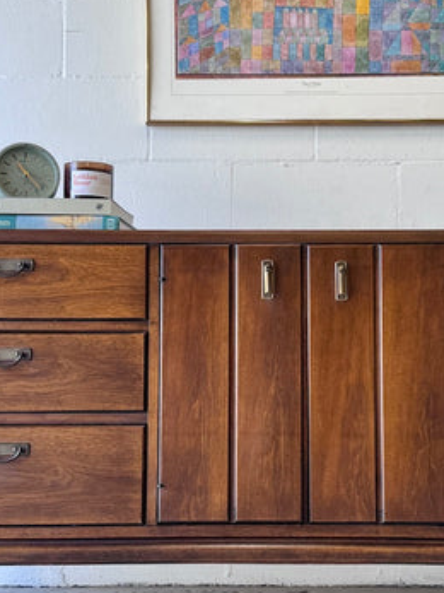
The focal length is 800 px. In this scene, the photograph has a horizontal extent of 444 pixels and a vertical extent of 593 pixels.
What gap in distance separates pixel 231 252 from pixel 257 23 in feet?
2.64

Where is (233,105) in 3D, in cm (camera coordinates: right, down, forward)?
(3, -50, 212)

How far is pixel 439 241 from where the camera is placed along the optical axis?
5.06 feet

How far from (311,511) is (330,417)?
0.19 metres

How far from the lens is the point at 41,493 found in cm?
159

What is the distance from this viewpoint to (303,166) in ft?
6.91

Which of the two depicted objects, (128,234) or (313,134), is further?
(313,134)

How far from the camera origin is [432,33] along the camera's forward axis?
6.74ft

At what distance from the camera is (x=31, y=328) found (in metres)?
1.61

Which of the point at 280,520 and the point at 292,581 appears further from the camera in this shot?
the point at 292,581

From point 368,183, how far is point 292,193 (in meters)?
0.20

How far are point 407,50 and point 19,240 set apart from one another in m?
1.12

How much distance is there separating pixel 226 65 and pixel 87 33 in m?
0.38

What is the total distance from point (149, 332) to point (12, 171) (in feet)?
1.79

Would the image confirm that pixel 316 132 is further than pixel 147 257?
Yes

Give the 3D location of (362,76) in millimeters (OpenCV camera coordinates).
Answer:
(371, -576, 2073)

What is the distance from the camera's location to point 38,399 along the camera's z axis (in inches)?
63.1

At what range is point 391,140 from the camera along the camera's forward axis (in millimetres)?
2079

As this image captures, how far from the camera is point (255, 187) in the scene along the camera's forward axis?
2.12 meters

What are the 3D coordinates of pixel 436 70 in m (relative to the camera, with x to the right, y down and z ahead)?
(0.56, -0.59, 2.05)

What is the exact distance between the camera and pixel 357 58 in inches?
81.7
